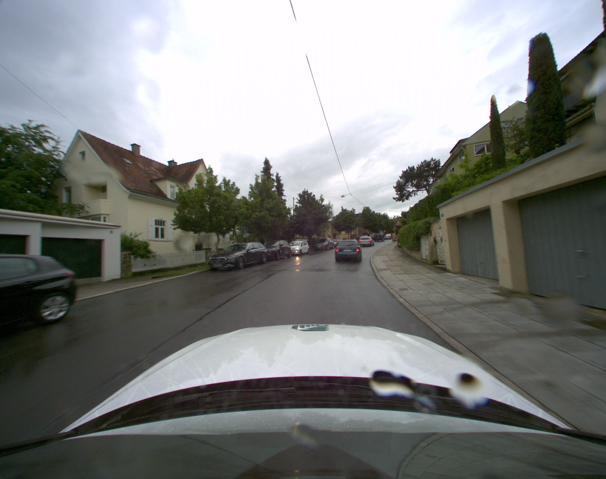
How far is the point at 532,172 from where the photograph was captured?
15.0 feet

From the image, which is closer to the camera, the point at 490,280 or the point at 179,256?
the point at 490,280

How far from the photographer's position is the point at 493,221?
582cm

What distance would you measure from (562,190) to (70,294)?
1017cm

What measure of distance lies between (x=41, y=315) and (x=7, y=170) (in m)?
19.7

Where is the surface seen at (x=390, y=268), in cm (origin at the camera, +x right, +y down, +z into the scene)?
(376, 135, 1020)

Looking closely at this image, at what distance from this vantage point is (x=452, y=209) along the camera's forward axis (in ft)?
25.7

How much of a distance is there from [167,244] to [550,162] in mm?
21832

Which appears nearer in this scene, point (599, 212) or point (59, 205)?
point (599, 212)

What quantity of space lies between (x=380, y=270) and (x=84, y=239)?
1438 centimetres

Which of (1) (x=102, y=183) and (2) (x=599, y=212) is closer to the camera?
(2) (x=599, y=212)

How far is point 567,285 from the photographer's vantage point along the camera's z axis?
4.35 meters

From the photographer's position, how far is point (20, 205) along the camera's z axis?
1317 cm

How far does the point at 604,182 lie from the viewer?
3.65 m

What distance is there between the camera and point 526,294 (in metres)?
5.15

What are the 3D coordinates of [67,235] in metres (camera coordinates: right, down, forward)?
(-11.05, -0.12, 10.46)

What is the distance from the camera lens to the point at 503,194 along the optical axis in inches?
213

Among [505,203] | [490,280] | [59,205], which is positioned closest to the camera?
[505,203]

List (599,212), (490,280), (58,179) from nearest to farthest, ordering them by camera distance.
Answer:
(599,212) < (490,280) < (58,179)

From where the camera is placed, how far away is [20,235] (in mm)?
8911

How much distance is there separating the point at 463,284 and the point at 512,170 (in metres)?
3.18

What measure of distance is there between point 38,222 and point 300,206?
2415 cm

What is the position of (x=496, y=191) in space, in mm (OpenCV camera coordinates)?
(4673, -1138, 5604)
